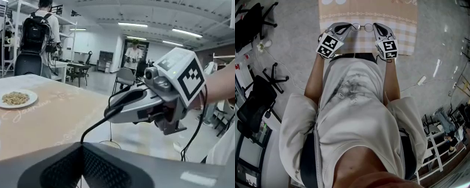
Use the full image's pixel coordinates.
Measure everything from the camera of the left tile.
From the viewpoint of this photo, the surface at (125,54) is 5.08 meters away.
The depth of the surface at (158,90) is 0.21 meters.
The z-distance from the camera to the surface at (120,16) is 4.37 meters.
